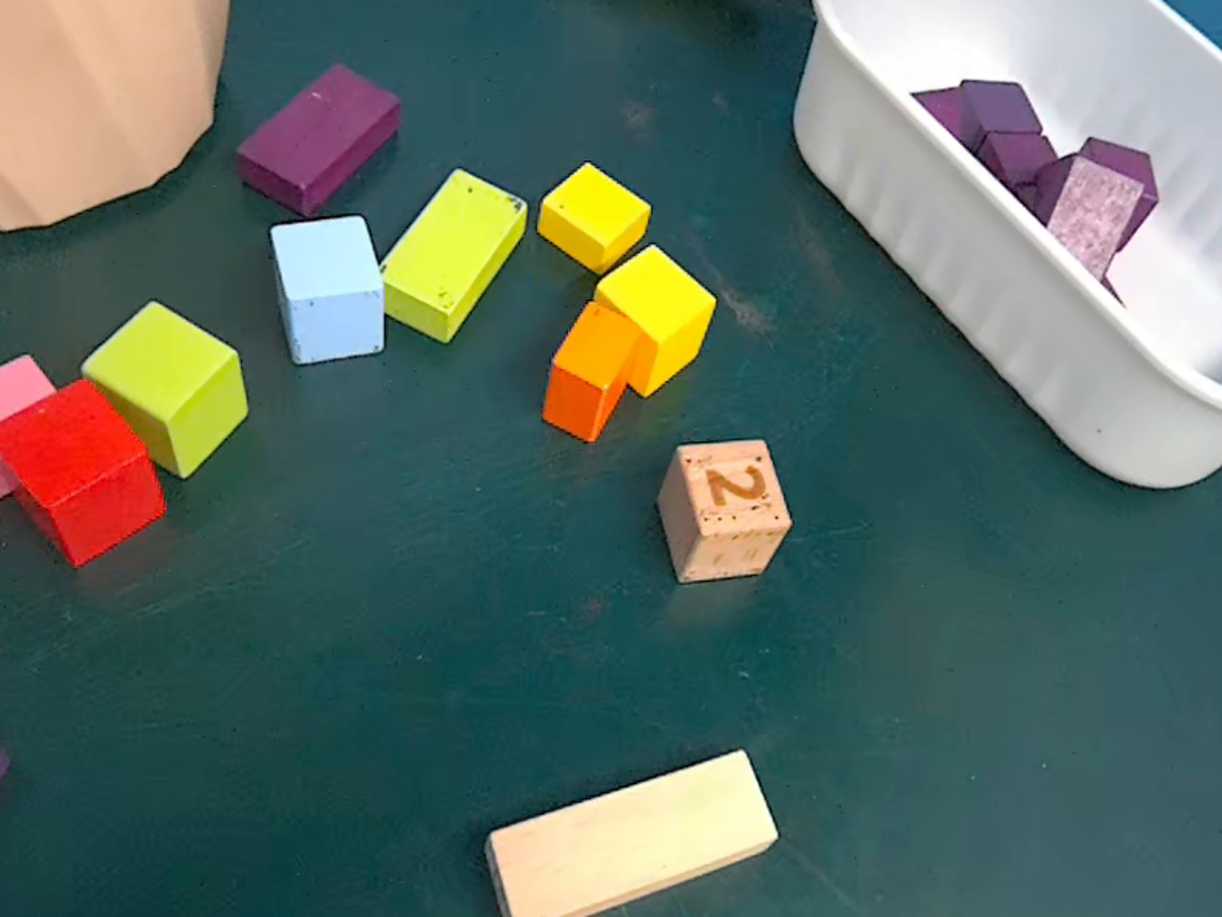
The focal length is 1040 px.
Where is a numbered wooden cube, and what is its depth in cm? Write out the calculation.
Pixel: (719, 480)
Edges: (711, 444), (737, 577)
Size in pixels = sqrt((737 - 711)^2 + (577 - 444)^2) = 136 px
Real size ≈ 4.0 cm
Depth = focal length * real size / size in pixels = 1040 * 4.0 / 136 = 30.6 cm
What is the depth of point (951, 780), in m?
0.312
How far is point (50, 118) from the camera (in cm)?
30.5
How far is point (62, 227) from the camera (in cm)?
33.9
